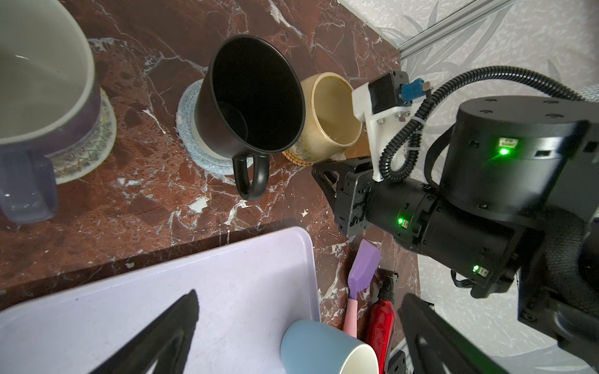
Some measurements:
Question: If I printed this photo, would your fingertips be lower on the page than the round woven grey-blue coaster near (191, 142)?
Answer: Yes.

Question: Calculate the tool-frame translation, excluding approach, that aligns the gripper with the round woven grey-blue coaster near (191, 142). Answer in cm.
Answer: Left: 11.4 cm, then up: 2.5 cm.

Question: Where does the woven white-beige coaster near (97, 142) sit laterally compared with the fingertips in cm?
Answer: Left: 17.0 cm.

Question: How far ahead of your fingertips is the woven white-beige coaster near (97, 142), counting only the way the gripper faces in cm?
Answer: 11.8 cm.

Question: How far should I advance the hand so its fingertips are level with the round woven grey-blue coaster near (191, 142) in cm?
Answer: 16.5 cm.

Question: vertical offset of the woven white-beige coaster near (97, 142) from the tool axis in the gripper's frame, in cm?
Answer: Up: 3.8 cm.

